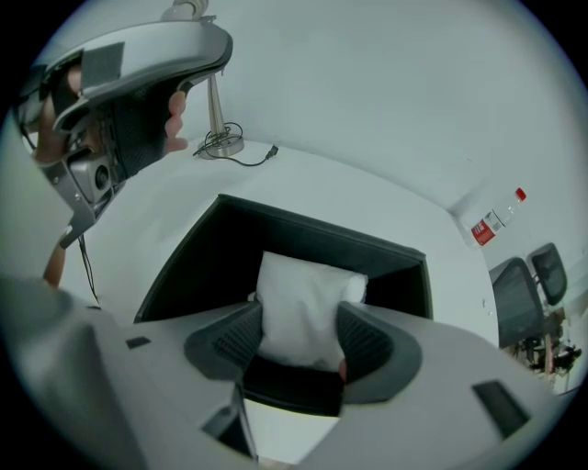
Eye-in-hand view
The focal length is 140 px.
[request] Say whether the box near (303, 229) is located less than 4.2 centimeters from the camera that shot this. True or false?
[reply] false
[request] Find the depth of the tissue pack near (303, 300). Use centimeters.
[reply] 9.5 centimeters
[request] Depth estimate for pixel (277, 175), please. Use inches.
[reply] 12.1 inches
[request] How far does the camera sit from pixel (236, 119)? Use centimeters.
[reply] 40.7 centimeters
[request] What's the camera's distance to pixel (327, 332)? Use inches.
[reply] 3.4 inches
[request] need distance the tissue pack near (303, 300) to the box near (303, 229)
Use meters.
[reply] 0.053 meters
